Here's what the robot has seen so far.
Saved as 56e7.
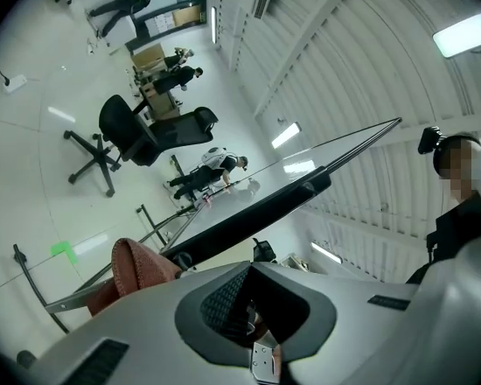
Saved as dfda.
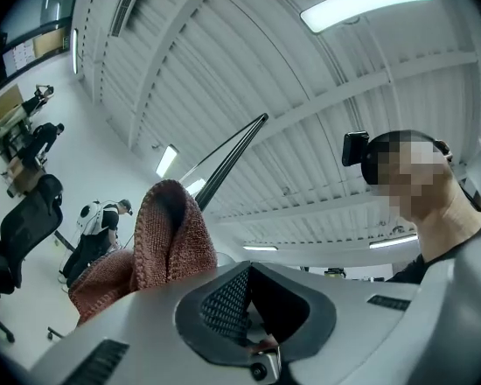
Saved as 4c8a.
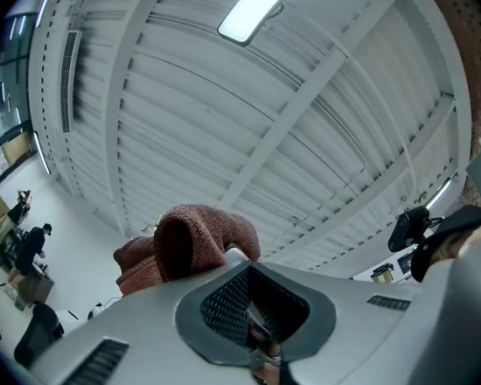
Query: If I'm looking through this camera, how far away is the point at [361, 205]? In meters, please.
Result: 1.37 m.
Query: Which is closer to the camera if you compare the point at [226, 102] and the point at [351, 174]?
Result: The point at [226, 102].
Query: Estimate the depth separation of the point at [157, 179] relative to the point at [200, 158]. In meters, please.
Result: 0.28 m.
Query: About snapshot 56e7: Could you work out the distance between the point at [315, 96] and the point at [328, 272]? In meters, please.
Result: 4.88 m.
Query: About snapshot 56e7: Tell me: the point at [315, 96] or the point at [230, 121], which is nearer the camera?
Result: The point at [315, 96].
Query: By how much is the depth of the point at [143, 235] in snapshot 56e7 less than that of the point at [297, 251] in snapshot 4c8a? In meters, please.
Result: 0.84 m.
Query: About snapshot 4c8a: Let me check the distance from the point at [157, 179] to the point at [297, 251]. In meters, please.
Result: 2.46 m.
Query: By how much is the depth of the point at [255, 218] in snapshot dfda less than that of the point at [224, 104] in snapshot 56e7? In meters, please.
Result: 0.62 m.
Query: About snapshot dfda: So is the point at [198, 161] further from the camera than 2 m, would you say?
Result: Yes.
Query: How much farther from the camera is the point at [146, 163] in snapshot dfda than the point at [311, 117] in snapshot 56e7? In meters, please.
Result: 1.15 m.
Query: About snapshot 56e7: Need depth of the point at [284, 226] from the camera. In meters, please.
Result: 3.92 m.
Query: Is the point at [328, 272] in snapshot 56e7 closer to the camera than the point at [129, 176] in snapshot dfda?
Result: No.
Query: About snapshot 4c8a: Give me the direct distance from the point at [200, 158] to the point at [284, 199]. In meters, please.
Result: 1.11 m.
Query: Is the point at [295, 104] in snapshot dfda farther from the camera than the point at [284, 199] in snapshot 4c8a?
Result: No.
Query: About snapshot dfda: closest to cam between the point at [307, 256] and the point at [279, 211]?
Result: The point at [279, 211].
